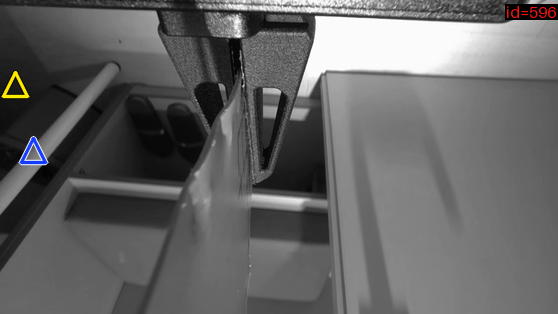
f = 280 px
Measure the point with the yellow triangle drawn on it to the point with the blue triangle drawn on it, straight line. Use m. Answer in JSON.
{"value_m": 0.597}
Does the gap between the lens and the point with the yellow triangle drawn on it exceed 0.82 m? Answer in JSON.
{"value": true}
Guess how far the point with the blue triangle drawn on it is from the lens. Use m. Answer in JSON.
{"value_m": 0.653}
